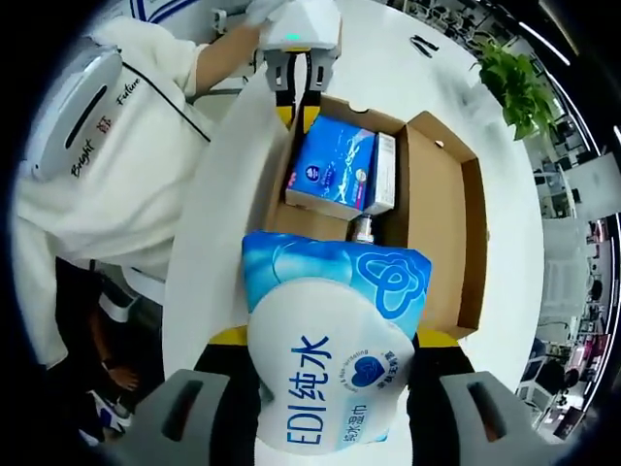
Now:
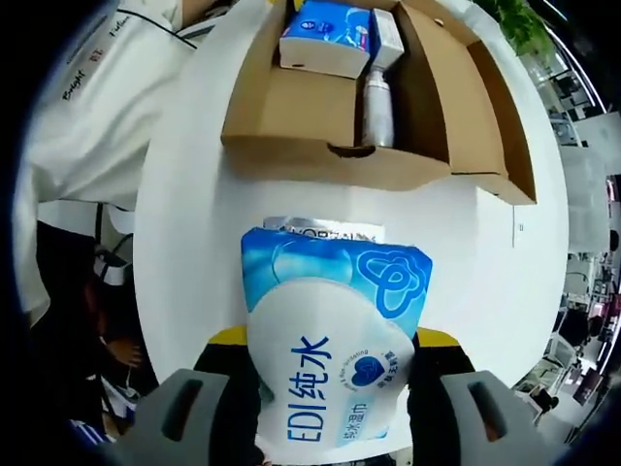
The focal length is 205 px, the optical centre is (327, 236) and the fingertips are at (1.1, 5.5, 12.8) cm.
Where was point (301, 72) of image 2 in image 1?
[302, 210]
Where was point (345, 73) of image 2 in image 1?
[340, 216]
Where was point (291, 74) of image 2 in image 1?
[294, 211]
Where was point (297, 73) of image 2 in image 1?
[299, 211]
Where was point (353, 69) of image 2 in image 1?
[347, 215]
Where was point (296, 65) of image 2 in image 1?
[299, 205]
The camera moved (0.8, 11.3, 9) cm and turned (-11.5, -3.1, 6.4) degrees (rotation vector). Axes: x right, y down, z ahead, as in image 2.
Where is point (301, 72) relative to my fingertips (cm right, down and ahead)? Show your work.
Match in image 1: (302, 210)
Lens distortion: too large to triangulate
Depth ≈ 18.7 cm
Right of the camera ≈ -3.1 cm
Down from the camera ≈ -19.9 cm
Offset = (right, down, depth) - fingertips = (-3.1, -19.9, 18.7) - (1.1, 5.5, 12.8) = (-4.2, -25.4, 5.9) cm
Between the fingers? no
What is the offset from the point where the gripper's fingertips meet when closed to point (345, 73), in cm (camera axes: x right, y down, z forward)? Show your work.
Match in image 1: (340, 216)
Lens distortion: too large to triangulate
Depth ≈ 18.7 cm
Right of the camera ≈ 2.2 cm
Down from the camera ≈ -19.6 cm
Offset = (right, down, depth) - fingertips = (2.2, -19.6, 18.7) - (1.1, 5.5, 12.8) = (1.1, -25.1, 5.9) cm
Between the fingers? no
